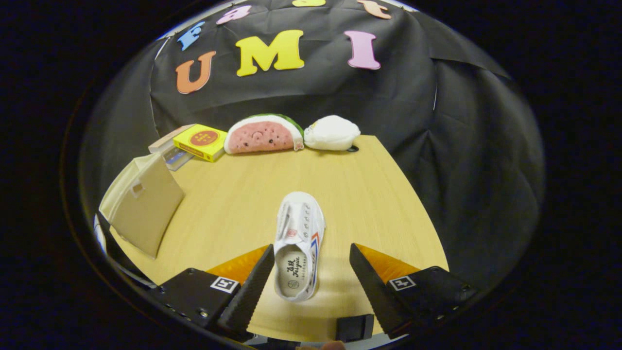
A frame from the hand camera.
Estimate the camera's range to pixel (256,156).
53.6 centimetres
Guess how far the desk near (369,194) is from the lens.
36.5 centimetres
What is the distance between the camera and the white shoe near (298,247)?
19.2 centimetres
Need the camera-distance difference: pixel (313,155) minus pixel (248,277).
46.2 centimetres
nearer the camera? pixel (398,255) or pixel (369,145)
Pixel (398,255)
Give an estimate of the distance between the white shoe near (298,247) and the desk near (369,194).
24.0 centimetres
